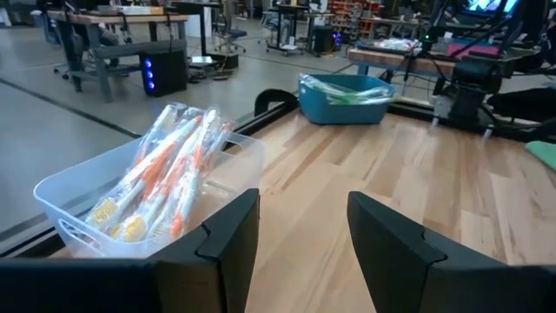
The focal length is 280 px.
- What forward advance puts the fingertips level with the orange toothbrushes at 173,170, in mm? A rough figure will do.
- approximately 160 millimeters
- Which way should I jog the tool to line it up with the orange toothbrushes at 173,170, left or right?
- left
